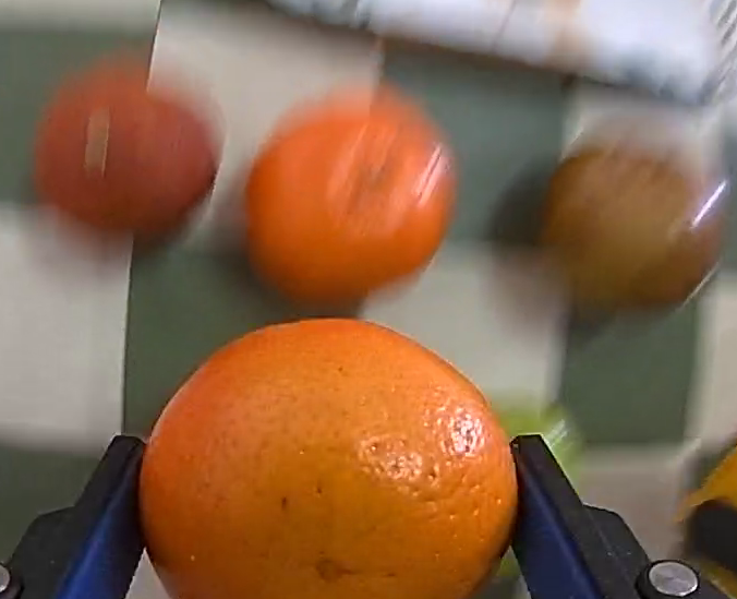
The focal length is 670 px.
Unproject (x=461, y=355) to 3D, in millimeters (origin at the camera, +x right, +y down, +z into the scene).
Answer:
(35, 21, 247)

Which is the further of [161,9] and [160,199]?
[161,9]

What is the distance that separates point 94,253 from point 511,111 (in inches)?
6.45

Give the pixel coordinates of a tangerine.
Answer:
[351, 195]

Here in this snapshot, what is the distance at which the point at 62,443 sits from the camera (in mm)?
212

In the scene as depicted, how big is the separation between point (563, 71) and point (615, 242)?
3.38 inches

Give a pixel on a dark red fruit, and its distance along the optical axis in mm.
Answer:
(128, 146), 166 mm

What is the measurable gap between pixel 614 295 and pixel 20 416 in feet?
0.69

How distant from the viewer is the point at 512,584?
0.846 ft

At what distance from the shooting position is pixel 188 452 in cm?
9.4

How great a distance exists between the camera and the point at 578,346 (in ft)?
0.85

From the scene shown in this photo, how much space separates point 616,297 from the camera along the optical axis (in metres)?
0.22

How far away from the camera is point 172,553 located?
9.5 cm

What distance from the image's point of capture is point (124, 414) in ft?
0.71

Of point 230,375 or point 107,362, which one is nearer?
point 230,375

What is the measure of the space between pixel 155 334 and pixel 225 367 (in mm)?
130

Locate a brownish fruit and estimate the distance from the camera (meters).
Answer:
(635, 223), 0.205 meters

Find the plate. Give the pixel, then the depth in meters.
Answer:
(493,10), 0.223 meters

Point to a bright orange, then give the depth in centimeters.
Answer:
[329,495], 8.8 centimeters

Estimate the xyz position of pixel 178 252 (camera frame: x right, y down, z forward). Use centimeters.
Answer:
(-6.4, -1.6, 22.0)

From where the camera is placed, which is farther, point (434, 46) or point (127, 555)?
point (434, 46)

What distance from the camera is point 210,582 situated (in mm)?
92
